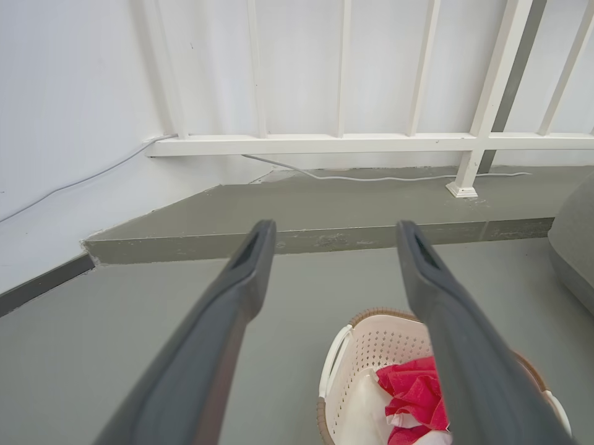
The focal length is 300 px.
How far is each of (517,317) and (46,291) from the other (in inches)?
41.24

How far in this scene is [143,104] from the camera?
2.275 ft

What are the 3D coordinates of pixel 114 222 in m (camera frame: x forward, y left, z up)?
(0.772, 0.445, 0.001)

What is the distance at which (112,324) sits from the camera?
25.48 inches

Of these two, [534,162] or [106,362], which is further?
[534,162]

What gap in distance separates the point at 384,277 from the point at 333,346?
33.6 cm

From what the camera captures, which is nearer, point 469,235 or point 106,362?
point 106,362

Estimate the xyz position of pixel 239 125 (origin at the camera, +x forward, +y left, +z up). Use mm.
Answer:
(911, 169, 290)

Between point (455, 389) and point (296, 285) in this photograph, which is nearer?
point (455, 389)

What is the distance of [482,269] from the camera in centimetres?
72.1

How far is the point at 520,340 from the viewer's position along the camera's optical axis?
564 mm

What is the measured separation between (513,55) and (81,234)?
3.600 feet

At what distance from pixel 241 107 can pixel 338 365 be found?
0.736 meters

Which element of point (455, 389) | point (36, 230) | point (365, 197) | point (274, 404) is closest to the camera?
point (455, 389)

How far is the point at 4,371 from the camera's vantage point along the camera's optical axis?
574 millimetres

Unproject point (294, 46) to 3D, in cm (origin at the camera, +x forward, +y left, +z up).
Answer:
(84.6, 0.8, 50.5)

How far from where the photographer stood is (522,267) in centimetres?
71.9

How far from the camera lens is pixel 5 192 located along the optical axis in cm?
59.3

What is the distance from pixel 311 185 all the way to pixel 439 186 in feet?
1.330

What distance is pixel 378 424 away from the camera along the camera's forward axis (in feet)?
1.523

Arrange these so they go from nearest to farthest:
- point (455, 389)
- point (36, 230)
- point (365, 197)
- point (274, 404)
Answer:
1. point (455, 389)
2. point (274, 404)
3. point (36, 230)
4. point (365, 197)

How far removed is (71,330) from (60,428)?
195 mm

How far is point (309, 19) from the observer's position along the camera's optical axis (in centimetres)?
80.6
